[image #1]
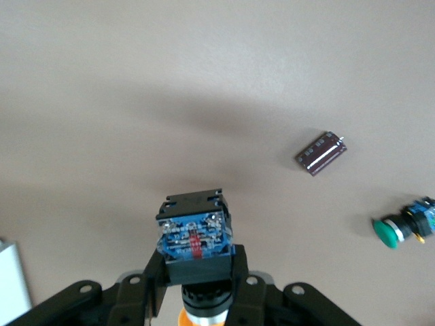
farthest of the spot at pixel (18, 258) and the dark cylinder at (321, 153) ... spot at pixel (18, 258)
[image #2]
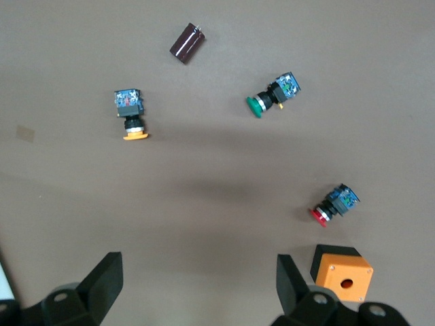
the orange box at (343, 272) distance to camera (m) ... 0.447
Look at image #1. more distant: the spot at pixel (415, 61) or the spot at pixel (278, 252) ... spot at pixel (278, 252)
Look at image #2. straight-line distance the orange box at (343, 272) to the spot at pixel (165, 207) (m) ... 0.331
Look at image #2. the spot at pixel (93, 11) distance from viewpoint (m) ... 0.398
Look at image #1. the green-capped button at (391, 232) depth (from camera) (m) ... 0.329
